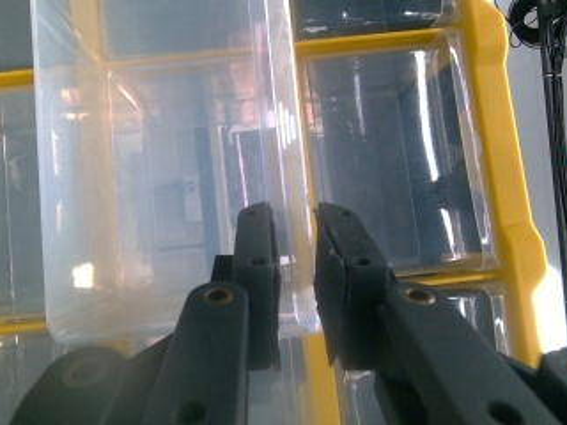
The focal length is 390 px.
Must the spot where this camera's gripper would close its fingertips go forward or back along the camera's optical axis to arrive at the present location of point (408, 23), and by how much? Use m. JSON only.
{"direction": "forward", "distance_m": 0.088}

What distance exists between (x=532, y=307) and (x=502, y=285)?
1.4 cm

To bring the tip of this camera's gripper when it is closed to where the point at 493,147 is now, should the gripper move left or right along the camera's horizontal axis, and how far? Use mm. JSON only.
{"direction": "right", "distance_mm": 97}

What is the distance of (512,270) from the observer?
0.178 m

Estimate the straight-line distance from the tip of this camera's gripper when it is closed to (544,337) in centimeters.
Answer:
13.6

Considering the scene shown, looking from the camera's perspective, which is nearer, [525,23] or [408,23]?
[408,23]

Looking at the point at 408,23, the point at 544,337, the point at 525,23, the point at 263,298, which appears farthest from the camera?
the point at 525,23

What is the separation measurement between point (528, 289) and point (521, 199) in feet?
0.136

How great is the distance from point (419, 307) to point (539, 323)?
0.455 ft

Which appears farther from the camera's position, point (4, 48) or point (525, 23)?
point (525, 23)

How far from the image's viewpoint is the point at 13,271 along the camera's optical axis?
0.576 feet

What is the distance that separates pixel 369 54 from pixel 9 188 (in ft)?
0.636

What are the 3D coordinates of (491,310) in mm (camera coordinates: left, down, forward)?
(-97, 46, 185)

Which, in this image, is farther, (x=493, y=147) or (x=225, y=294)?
(x=493, y=147)

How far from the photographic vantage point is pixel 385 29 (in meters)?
0.199

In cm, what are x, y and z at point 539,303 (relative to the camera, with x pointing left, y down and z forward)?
(-11.2, 4.0, 17.5)

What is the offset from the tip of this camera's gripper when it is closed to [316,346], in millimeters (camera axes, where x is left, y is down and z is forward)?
(-13, 54, 63)

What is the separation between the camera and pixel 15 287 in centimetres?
17.5

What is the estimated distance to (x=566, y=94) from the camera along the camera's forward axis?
185.6 centimetres

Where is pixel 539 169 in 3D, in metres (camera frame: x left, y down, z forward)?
(-1.118, -0.191, 1.749)

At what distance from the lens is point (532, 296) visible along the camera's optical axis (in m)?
0.175

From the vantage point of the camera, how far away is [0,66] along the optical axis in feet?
0.591

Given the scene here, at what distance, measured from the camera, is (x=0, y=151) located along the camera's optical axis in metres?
0.180

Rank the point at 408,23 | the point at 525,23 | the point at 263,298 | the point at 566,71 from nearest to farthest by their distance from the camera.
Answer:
the point at 263,298, the point at 408,23, the point at 525,23, the point at 566,71

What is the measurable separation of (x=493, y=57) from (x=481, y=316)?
12.4cm

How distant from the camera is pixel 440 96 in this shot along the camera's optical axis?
8.08 inches

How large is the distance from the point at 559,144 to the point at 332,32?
1.771 meters
